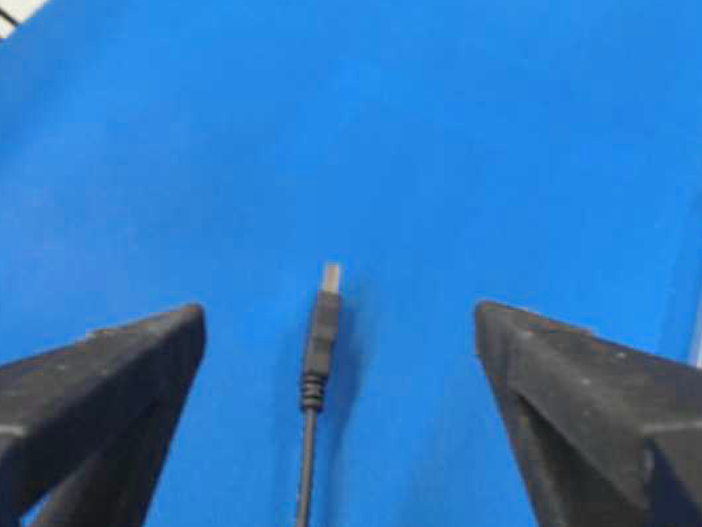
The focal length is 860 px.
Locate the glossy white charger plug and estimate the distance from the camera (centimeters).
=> no glossy white charger plug visible
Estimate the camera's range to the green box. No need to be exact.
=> not in the image
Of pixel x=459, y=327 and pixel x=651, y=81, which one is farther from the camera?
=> pixel x=651, y=81
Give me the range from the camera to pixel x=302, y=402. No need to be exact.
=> 23 cm
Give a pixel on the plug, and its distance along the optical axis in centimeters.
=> x=323, y=327, 24 cm
